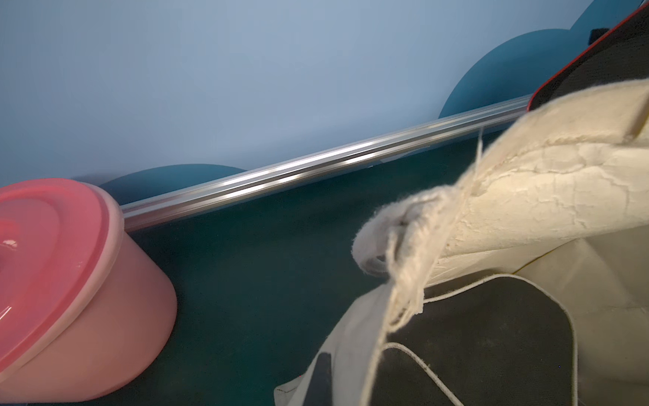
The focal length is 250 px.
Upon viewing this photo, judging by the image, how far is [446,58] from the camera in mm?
430

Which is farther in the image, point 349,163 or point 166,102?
point 349,163

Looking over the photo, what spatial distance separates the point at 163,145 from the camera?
0.396 metres

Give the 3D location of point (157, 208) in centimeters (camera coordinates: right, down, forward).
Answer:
(-27.0, 0.8, 41.3)

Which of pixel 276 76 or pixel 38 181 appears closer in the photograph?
pixel 38 181

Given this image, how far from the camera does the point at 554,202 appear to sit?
8.7 cm

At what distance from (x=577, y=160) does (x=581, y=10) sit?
1.969 ft

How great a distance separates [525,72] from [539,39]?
0.055m

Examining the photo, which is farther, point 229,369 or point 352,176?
point 352,176

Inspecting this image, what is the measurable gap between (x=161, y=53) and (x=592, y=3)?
0.694m

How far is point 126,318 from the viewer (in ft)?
0.878

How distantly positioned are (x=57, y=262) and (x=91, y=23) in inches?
9.31

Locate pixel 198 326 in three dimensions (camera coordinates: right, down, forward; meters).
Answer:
(-0.175, 0.162, 0.349)

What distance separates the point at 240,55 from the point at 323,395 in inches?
14.88

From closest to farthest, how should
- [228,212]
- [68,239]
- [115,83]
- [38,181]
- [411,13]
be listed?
[68,239], [38,181], [115,83], [411,13], [228,212]

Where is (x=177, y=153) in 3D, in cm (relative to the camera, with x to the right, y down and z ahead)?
(-23.5, -7.3, 41.1)

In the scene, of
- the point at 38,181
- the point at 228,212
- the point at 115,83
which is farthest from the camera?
the point at 228,212

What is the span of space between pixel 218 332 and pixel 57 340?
0.163 m

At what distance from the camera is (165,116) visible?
367 millimetres

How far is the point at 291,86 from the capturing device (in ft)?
1.282

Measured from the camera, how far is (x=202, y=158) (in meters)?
0.430

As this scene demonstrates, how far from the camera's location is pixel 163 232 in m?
0.441

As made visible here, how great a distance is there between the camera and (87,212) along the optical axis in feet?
0.813
